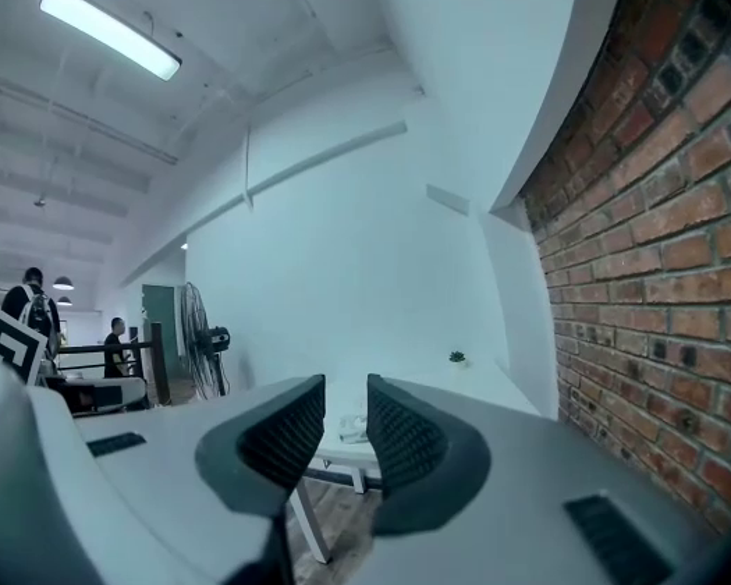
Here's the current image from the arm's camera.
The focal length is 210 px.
Guess how far the spot at (219, 169) is from the lens.
It's 145.9 cm away.
depth from camera for the spot at (386, 181)
106.7 cm, roughly.
Quick one: depth of the spot at (293, 340)?
Close to 120.2 cm.
How far is the spot at (166, 300) from the spot at (457, 272)?
I get 455.7 cm.
does the spot at (457, 272) exceed 70 cm in distance from the camera
yes
I want to know how far the spot at (380, 340) is from the camera.
Around 104.8 cm.
